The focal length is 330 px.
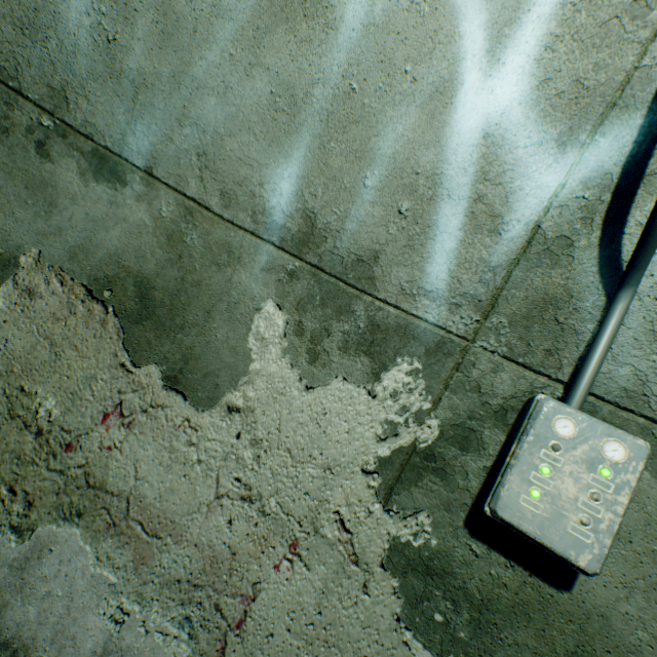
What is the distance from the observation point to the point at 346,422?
51.1 inches

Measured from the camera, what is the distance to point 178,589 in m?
1.31

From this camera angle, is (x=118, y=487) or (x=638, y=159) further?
(x=118, y=487)

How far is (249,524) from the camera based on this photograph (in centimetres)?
131

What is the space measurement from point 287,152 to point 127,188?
2.32ft

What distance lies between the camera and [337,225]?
52.2 inches

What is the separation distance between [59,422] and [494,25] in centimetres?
216

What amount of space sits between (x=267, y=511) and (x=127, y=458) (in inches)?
25.2

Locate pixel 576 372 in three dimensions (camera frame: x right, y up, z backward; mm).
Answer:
(808, -142, -1071)

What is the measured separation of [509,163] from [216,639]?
201cm

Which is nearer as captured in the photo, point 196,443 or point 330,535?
point 330,535

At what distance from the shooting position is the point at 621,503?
87cm

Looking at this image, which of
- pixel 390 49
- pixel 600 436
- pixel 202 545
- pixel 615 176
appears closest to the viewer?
pixel 600 436

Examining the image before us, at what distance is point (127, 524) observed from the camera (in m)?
1.36

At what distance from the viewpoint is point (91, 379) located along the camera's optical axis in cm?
142

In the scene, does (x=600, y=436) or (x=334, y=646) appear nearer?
(x=600, y=436)

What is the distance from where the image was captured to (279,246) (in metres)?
1.38

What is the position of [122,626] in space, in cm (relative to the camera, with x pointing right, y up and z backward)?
(-82, -118, -130)

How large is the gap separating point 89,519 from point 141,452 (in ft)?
1.12

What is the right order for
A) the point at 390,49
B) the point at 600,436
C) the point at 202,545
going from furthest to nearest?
the point at 202,545, the point at 390,49, the point at 600,436

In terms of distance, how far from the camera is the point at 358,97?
3.92 ft

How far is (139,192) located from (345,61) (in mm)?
973

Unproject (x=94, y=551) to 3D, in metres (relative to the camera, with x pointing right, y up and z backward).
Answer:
(-0.96, -0.92, -1.35)
